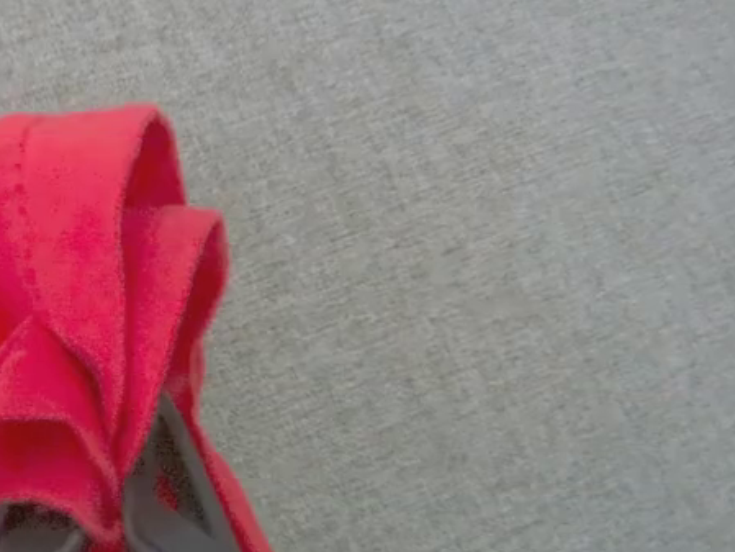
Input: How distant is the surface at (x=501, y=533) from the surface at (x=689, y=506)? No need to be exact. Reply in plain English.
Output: I get 4 centimetres.
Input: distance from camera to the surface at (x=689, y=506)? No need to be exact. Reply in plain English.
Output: 19 centimetres, roughly.
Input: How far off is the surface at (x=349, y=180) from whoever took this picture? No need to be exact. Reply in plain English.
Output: Depth: 18 centimetres.
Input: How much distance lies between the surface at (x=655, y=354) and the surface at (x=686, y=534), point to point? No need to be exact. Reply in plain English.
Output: Approximately 4 centimetres.
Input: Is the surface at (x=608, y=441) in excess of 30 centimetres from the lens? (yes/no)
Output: No.
